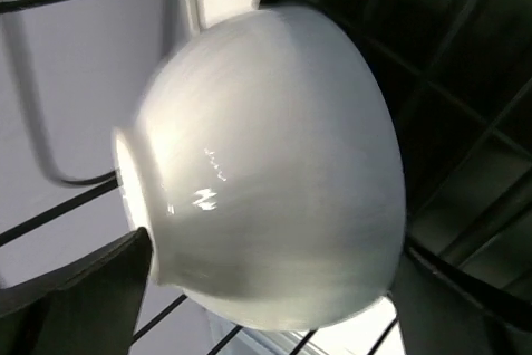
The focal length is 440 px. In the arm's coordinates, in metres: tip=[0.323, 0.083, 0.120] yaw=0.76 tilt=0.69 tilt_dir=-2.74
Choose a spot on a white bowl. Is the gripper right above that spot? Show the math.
White bowl: pixel (258, 157)
Where the gripper would land: (269, 243)
Error right in the picture ≈ 0.003 m
Error up in the picture ≈ 0.039 m
Picture right, in the arm's axes = (cos(yaw), sin(yaw)) = (cos(0.76), sin(0.76)) = (0.725, 0.689)
Picture up, in the arm's axes = (-sin(yaw), cos(yaw)) = (-0.689, 0.725)
Move = error right × picture right + error up × picture up = 0.003 × (0.725, 0.689) + 0.039 × (-0.689, 0.725) = (-0.025, 0.030) m
Goal = tip + move = (0.323, 0.083) + (-0.025, 0.030) = (0.298, 0.113) m
Distance to move = √((-0.025)² + 0.030²) = 0.039 m
Lined up (within 0.02 m)? 0.039 ≥ 0.02, so no
